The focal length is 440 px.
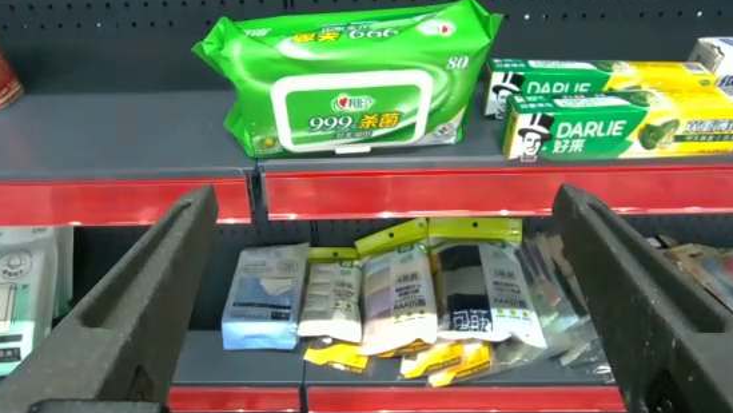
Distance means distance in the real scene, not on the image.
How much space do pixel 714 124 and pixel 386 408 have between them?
1.787 ft

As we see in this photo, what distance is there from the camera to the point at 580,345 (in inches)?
26.80

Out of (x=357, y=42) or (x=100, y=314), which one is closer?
(x=100, y=314)

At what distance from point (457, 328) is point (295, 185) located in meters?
0.373

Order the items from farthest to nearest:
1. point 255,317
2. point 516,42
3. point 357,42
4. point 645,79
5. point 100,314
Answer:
1. point 255,317
2. point 516,42
3. point 645,79
4. point 357,42
5. point 100,314

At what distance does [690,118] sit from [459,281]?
0.383 meters

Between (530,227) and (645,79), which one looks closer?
(645,79)

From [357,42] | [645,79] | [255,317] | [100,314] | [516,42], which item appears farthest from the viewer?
[255,317]

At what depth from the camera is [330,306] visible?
69.7 cm

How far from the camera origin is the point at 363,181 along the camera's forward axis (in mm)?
345

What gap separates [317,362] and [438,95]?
49.7 centimetres

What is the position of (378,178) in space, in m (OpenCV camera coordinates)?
(0.009, -0.022, 0.345)

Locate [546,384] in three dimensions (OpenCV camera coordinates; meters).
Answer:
(0.267, 0.263, 0.655)

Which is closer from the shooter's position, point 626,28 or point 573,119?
point 573,119

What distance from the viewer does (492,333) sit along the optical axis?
23.85 inches

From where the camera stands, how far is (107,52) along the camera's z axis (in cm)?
53.5

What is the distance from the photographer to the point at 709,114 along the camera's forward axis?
1.144ft

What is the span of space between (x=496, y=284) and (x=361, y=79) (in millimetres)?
462

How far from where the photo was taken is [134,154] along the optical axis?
14.85 inches

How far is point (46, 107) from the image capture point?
0.440 meters

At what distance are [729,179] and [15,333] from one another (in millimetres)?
912

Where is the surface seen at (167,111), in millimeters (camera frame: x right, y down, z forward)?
(-198, -95, 430)

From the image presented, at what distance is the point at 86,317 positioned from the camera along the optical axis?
3.15 inches
